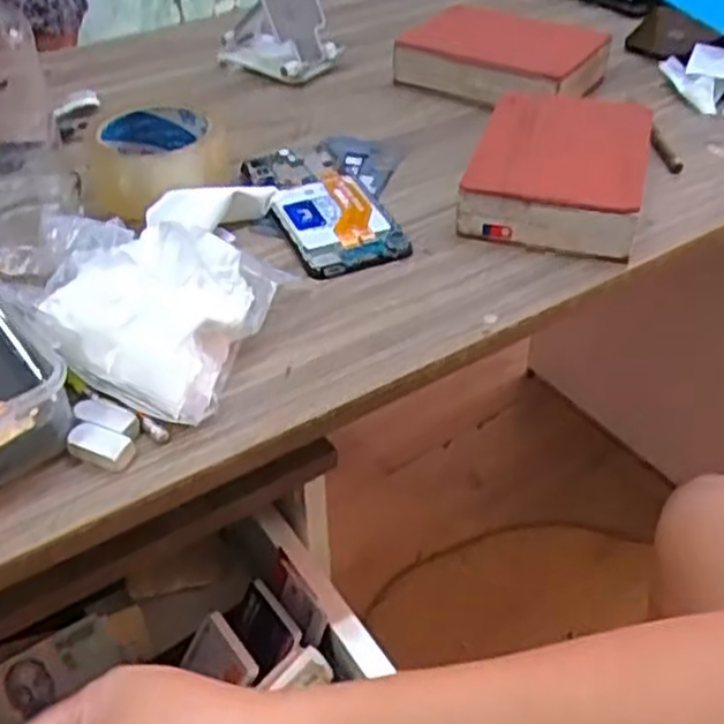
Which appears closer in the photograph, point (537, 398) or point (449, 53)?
point (449, 53)

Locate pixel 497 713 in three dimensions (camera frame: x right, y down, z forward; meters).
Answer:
(0.057, 0.148, 0.356)

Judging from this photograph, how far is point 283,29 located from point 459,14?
6.23 inches

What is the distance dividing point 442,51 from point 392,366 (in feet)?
1.169

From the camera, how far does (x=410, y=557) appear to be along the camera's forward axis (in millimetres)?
1245

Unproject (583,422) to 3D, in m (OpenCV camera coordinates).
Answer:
(0.381, 0.104, 1.443)

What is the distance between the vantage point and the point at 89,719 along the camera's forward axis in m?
0.371

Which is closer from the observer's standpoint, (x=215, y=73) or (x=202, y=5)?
(x=215, y=73)

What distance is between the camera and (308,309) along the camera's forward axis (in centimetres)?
50.5

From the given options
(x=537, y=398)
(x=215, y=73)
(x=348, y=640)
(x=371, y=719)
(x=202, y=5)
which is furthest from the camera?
(x=202, y=5)

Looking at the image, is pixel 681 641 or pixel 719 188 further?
pixel 719 188

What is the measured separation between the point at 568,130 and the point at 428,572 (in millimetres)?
750

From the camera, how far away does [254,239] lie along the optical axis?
0.572 m

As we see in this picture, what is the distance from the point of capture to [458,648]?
3.555 ft

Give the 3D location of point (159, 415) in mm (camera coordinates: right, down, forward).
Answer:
(-102, 27, 419)

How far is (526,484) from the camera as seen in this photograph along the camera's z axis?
1333 mm

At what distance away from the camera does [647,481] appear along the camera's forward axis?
1326mm

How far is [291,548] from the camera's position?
572 mm

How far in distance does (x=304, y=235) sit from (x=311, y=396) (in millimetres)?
144

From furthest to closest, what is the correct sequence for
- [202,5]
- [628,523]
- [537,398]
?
[202,5]
[537,398]
[628,523]

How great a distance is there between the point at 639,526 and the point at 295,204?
890 millimetres

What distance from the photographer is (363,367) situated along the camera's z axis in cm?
46.6

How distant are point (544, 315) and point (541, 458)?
0.917 m
